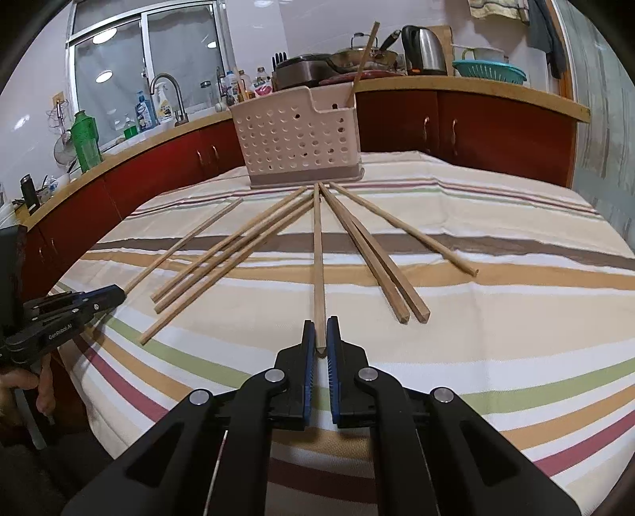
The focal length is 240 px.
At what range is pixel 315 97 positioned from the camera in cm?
30.7

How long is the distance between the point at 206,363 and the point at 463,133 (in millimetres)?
693

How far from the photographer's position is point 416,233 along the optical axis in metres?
0.193

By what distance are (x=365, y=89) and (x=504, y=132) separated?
16.80 inches

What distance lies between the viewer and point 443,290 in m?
0.144

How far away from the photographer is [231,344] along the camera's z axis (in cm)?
13.9

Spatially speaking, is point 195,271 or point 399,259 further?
point 195,271

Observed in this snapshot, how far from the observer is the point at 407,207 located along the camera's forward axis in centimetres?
23.8

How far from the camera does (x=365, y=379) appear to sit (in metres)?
0.070

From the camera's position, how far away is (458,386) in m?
0.094

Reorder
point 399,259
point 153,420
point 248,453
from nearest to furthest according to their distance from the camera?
1. point 248,453
2. point 153,420
3. point 399,259

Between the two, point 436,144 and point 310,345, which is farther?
point 436,144

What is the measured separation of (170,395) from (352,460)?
108mm

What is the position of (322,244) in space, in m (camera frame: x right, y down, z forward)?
(0.003, -0.020, 0.210)

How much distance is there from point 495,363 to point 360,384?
8.5 cm

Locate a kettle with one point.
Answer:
(425,50)

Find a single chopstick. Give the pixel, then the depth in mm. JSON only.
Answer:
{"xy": [407, 228], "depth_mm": 202}

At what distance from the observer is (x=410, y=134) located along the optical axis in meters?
0.591

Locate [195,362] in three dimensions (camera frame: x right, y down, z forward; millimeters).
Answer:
(-77, 59, 131)
